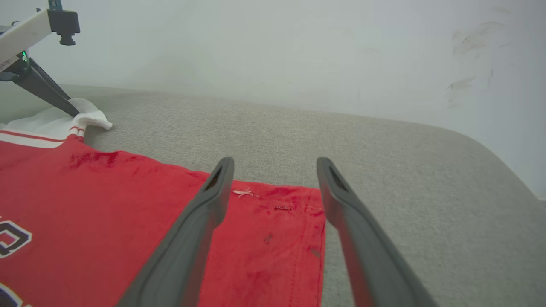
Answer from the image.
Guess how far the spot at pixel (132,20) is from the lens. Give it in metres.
0.487
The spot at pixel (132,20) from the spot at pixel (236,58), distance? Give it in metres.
0.267
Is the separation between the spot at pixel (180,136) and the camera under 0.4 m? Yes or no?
yes
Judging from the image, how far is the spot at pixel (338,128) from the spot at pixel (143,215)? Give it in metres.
0.263
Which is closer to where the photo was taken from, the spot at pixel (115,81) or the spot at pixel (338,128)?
spot at pixel (338,128)
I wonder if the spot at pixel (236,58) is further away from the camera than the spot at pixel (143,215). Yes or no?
yes
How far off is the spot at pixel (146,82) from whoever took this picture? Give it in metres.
0.589
